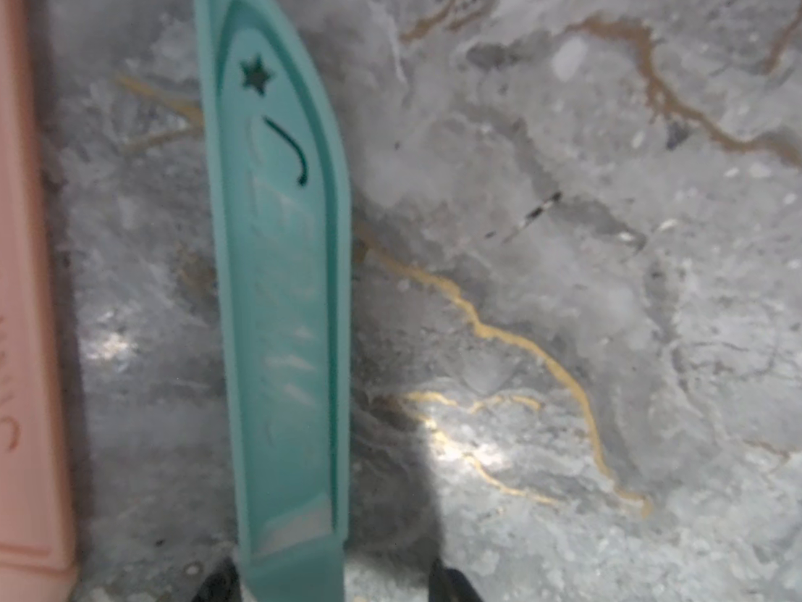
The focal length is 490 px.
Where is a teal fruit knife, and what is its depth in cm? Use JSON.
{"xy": [268, 77], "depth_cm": 6.4}
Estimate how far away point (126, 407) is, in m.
0.081
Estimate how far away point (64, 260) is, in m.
0.072
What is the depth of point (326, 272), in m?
0.074
